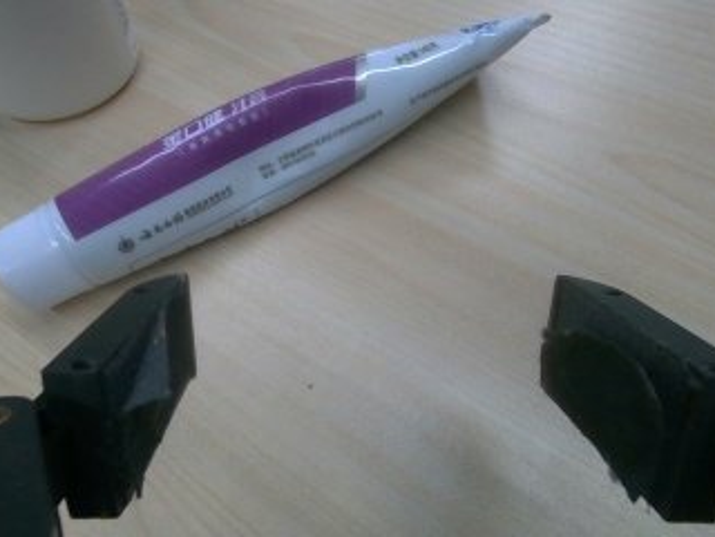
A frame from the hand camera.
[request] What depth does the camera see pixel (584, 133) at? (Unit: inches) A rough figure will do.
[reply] 8
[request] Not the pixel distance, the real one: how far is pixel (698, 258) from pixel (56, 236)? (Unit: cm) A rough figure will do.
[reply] 20
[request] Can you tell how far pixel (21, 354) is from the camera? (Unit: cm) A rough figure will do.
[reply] 14
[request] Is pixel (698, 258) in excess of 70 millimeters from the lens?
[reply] yep
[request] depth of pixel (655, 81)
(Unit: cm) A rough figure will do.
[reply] 21
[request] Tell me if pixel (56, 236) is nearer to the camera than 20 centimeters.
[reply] yep
